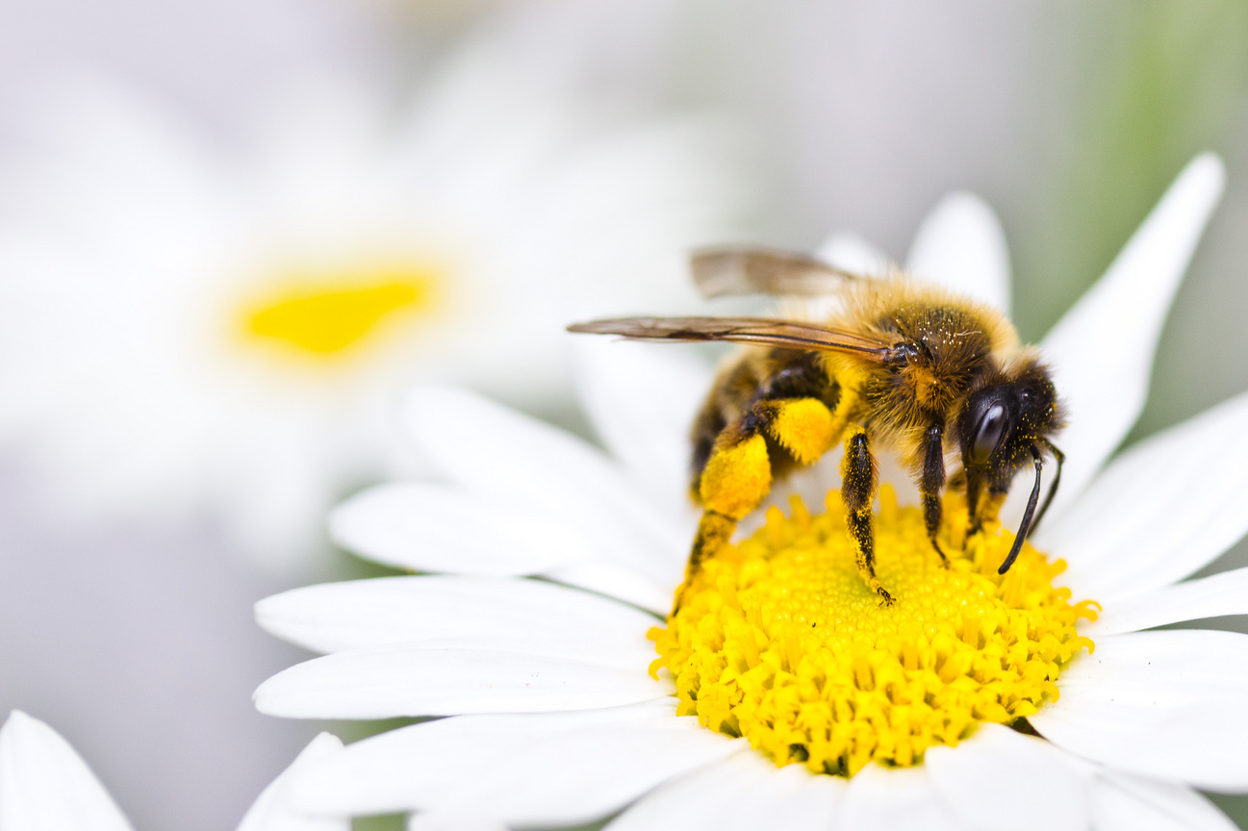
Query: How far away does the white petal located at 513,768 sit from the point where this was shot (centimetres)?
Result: Approximately 5.5 cm.
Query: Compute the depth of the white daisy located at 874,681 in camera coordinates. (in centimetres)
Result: Around 6.0 cm.
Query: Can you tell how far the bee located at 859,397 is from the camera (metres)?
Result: I'd say 0.067 m.
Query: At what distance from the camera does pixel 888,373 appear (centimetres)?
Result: Estimated at 6.5 cm.
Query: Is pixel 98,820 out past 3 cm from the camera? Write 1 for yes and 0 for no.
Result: 1
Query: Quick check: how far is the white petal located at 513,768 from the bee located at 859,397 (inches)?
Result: Approximately 0.7 in.
